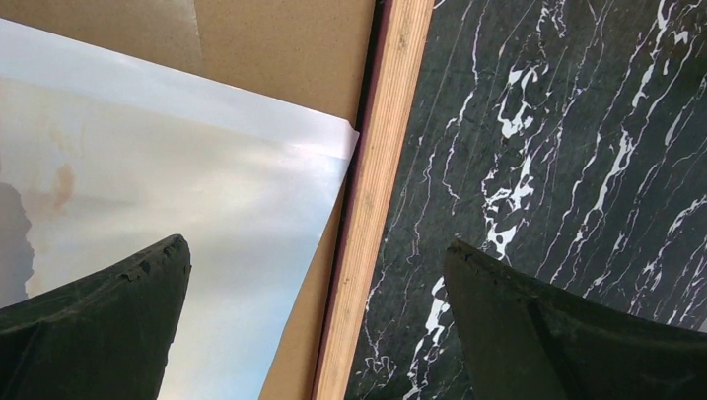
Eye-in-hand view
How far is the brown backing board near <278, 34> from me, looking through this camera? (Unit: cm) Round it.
~16 centimetres
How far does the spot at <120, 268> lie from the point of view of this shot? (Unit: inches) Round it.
~4 inches
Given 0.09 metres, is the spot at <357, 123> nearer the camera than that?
nope
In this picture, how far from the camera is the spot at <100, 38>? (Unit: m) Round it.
~0.13 metres
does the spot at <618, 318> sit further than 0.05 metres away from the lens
yep
